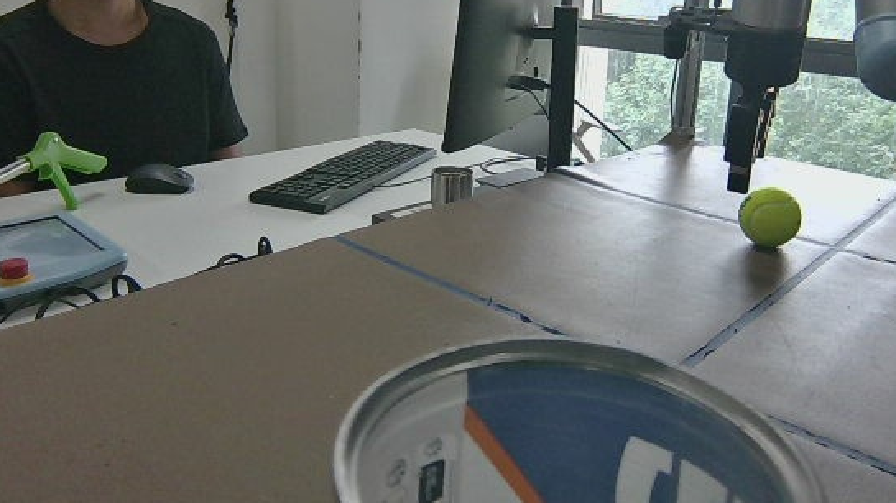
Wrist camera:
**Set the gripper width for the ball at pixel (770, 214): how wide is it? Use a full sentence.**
The real-world width of the ball at pixel (770, 214) is close to 6.3 cm.

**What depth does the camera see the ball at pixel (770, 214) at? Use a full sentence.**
The ball at pixel (770, 214) appears at a camera distance of 83.5 cm.

